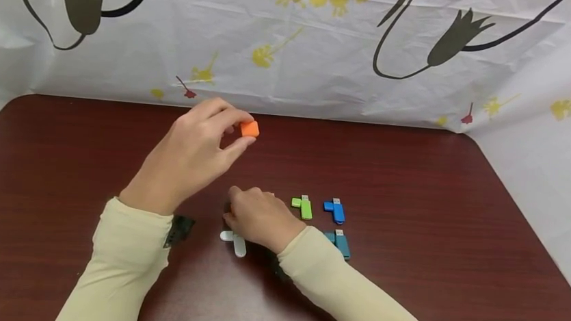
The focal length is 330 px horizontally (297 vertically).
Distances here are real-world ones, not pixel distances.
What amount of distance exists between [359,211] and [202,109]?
358 millimetres

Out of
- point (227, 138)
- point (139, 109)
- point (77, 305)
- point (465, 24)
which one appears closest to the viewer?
point (77, 305)

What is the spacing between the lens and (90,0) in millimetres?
443

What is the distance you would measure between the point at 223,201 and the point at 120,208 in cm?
24.0

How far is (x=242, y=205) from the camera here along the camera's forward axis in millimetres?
438

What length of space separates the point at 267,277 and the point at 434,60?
0.499m

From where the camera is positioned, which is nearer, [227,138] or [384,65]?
[227,138]

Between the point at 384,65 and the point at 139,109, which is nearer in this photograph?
the point at 384,65

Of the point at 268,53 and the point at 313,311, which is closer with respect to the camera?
the point at 313,311

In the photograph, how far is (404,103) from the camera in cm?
67.8

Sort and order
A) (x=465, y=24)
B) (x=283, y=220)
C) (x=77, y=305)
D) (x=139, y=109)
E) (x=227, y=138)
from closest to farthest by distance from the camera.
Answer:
(x=77, y=305)
(x=227, y=138)
(x=283, y=220)
(x=465, y=24)
(x=139, y=109)

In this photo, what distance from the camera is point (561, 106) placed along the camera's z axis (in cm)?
60.1

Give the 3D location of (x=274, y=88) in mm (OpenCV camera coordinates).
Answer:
(-23, -156, 631)

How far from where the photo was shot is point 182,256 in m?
0.461

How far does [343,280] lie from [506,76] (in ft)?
1.792

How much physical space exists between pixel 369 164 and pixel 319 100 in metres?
0.172

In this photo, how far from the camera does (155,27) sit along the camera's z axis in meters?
0.499

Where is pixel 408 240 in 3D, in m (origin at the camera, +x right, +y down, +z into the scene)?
(0.197, 0.142, 0.552)

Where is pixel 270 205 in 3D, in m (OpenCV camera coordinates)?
(-0.020, 0.066, 0.435)

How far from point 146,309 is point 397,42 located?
0.586 metres

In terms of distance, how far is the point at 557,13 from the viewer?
1.798 ft

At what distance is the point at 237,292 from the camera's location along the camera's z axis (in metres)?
0.444

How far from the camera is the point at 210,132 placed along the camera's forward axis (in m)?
0.307
